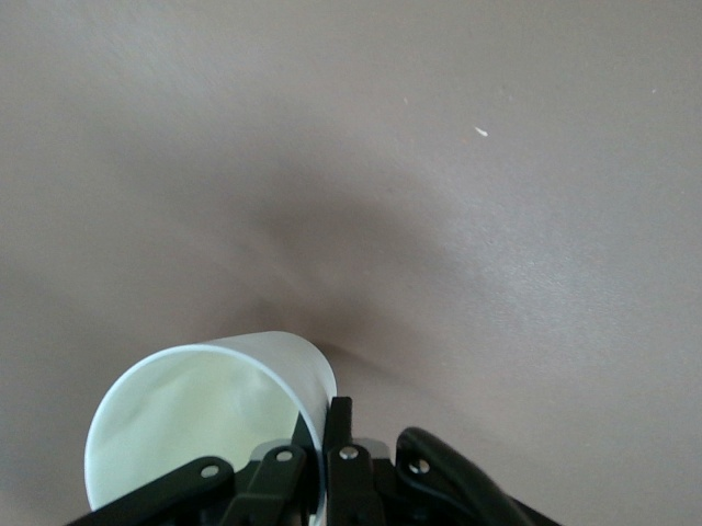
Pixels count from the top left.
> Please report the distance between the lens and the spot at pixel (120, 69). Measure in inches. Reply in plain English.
The spot at pixel (120, 69) has a depth from the camera of 8.7 in.
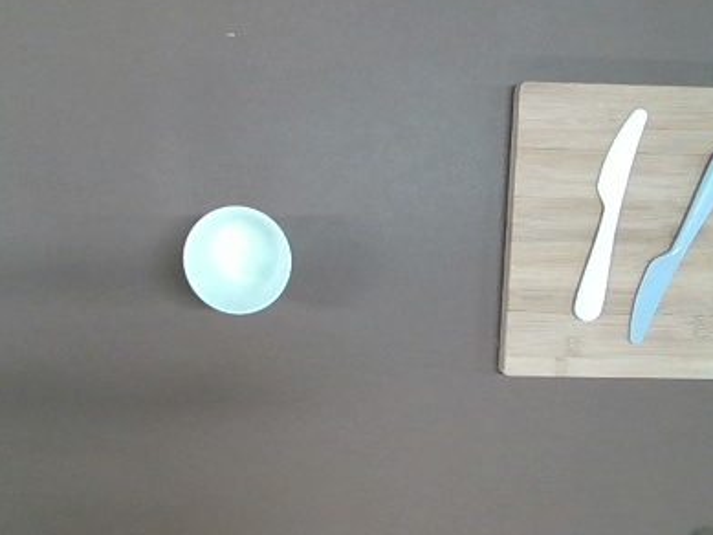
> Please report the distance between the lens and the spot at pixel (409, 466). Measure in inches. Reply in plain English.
The spot at pixel (409, 466) has a depth from the camera of 23.7 in.
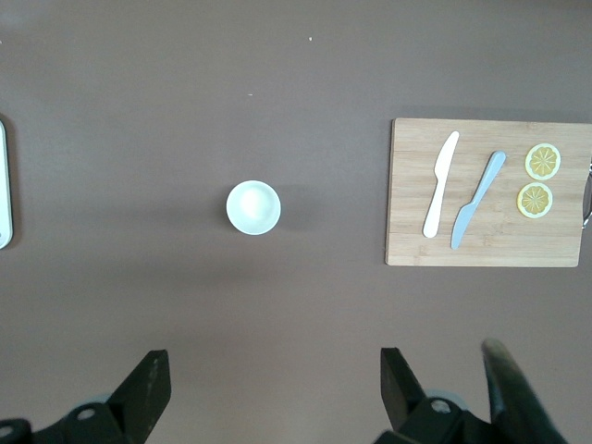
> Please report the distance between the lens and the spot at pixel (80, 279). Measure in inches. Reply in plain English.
The spot at pixel (80, 279) has a depth from the camera of 23.2 in.
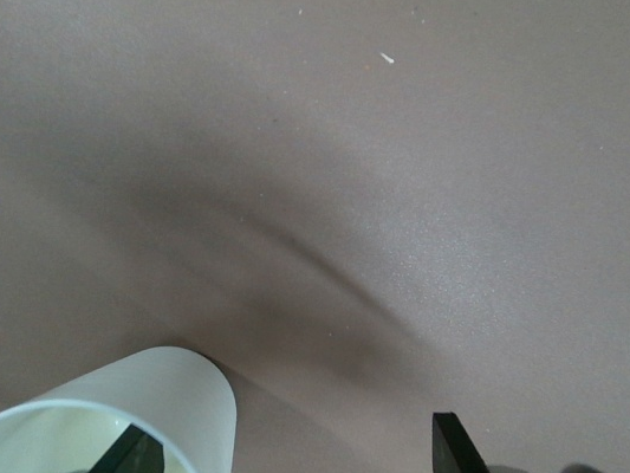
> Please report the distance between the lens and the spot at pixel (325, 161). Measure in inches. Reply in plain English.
The spot at pixel (325, 161) has a depth from the camera of 7.3 in.
